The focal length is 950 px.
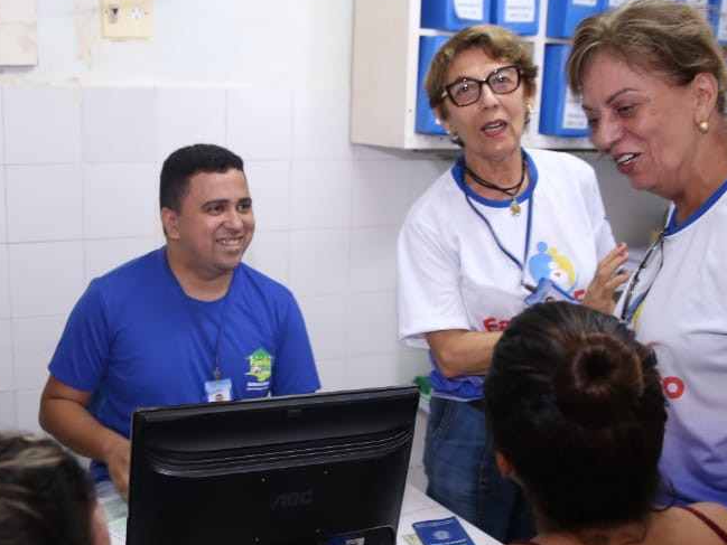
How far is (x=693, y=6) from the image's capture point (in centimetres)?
171

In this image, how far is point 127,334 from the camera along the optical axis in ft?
7.22

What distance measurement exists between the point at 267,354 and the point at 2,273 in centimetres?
95

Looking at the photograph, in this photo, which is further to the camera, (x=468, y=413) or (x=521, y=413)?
(x=468, y=413)

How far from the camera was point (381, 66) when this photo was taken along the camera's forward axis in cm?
303

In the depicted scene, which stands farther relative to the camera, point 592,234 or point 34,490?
point 592,234

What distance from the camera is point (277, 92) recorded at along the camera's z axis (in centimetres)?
308

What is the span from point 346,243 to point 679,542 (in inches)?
85.1

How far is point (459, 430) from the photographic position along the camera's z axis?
2.36m

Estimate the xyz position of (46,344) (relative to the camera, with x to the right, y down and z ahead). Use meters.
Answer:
(-0.98, 0.22, 2.86)

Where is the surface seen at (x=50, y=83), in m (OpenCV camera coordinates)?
(-0.91, -0.55, 2.75)

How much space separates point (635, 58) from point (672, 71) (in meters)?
0.06

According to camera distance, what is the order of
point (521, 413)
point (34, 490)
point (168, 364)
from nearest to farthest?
point (34, 490) < point (521, 413) < point (168, 364)

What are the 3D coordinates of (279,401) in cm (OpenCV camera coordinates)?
(-13, 20, 145)

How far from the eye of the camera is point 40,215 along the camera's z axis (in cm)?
278

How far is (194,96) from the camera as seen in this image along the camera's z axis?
294 cm

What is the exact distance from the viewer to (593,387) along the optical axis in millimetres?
1156

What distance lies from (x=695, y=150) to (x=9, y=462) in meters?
1.28

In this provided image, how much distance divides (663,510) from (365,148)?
2159 mm

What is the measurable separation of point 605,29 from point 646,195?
2.12m

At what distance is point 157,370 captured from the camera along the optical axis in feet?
7.19

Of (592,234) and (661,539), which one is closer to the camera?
(661,539)

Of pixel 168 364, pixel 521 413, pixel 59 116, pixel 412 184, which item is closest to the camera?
pixel 521 413
